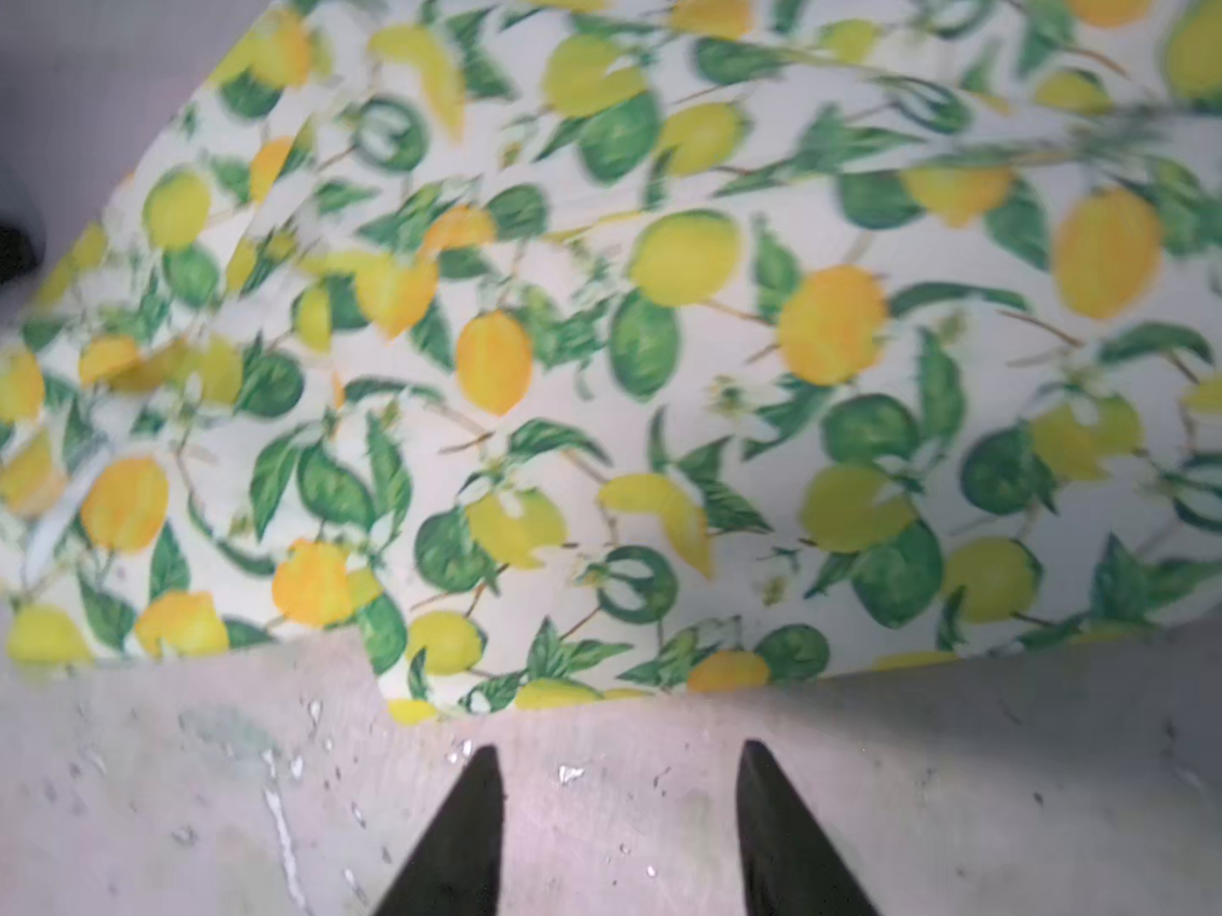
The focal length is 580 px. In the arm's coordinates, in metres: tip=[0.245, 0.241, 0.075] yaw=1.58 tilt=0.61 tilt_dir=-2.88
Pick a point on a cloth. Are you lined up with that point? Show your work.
Cloth: pixel (692, 296)
Going straight down, the gripper lands at: (641, 682)
Offset right in the image ≈ 0.016 m
Offset up in the image ≈ 0.086 m
Image right, in the arm's axes = (cos(yaw), sin(yaw)) = (cos(1.58), sin(1.58)) = (-0.009, 1.000)
Image up, in the arm's axes = (-sin(yaw), cos(yaw)) = (-1.000, -0.009)
Move = offset right × image right + offset up × image up = 0.016 × (-0.009, 1.000) + 0.086 × (-1.000, -0.009) = (-0.086, 0.015) m
New position = tip + move = (0.245, 0.241) + (-0.086, 0.015) = (0.159, 0.256) m
Length of the move = √((-0.086)² + 0.015²) = 0.087 m
Lined up (within 0.02 m)? 0.087 ≥ 0.02, so no
